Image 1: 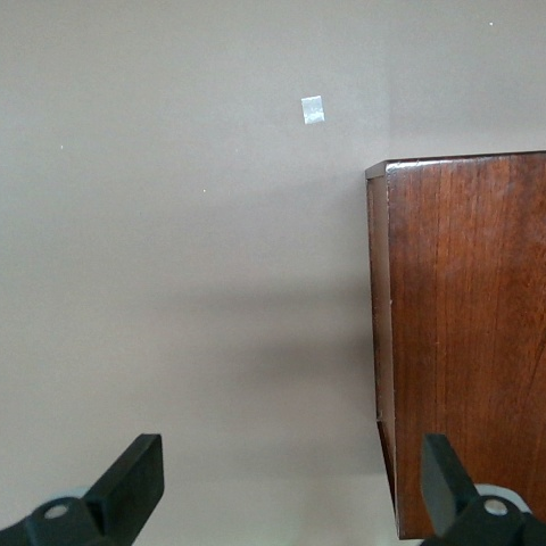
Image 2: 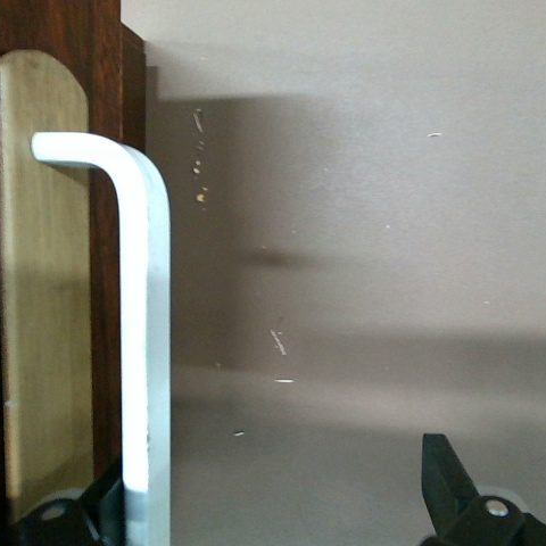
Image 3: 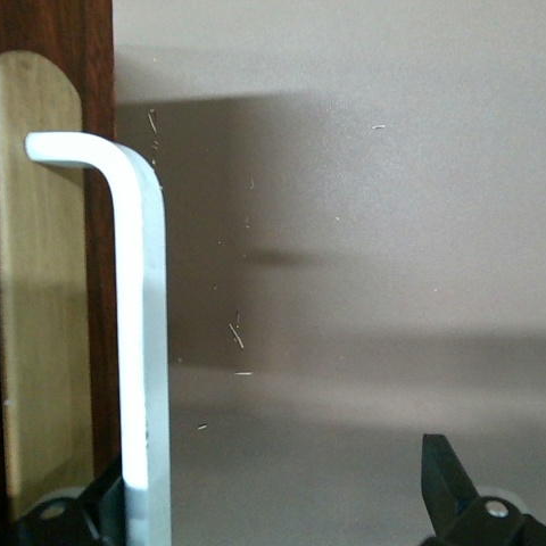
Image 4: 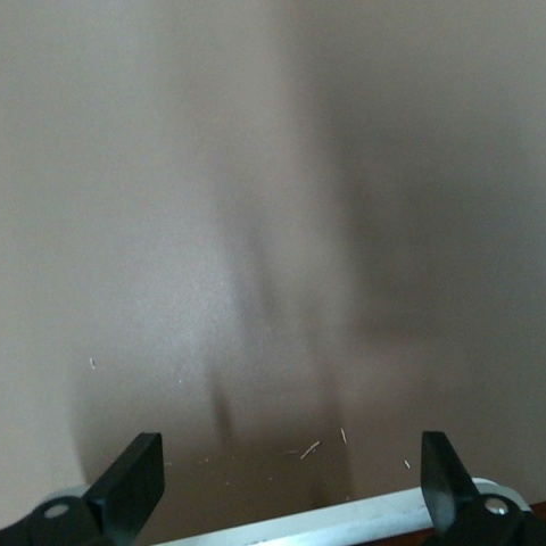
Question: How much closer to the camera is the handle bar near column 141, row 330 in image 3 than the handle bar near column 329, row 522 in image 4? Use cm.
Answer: 3.3 cm

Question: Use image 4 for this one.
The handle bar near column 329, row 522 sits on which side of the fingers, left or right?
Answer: right

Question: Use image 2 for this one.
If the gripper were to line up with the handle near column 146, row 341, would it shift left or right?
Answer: left

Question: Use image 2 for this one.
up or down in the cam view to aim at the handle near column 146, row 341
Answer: up

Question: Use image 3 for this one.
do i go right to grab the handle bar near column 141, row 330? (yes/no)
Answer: no

